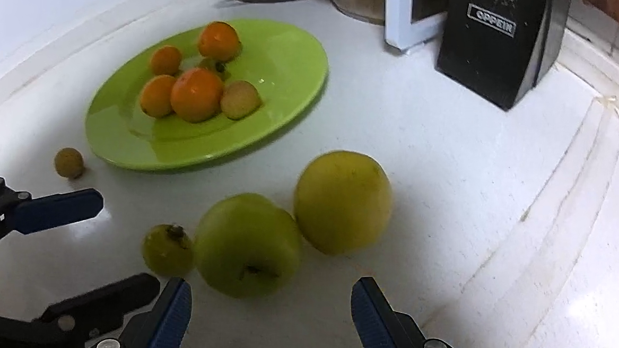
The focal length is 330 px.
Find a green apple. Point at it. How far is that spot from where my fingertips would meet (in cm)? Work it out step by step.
Where the fingertips would meet: pixel (274, 284), depth ~ 12.9 cm
Green apple: pixel (248, 243), depth ~ 13.2 cm
Ahead = object depth - fingertip depth = 13.2 - 12.9 = 0.3 cm
Right of the fingertips ~ -1.1 cm
Down from the fingertips ~ -1.7 cm
Distance = sqrt(ahead**2 + right**2 + down**2) = sqrt(0.3**2 + (-1.1)**2 + (-1.7)**2) = 2.0 cm
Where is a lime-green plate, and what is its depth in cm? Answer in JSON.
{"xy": [292, 68], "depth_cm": 26.1}
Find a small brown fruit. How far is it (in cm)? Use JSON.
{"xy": [68, 162], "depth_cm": 22.9}
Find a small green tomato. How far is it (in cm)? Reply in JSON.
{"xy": [169, 248], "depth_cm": 16.0}
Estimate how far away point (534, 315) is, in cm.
12.3
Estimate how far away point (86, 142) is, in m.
0.270
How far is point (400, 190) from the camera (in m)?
0.186
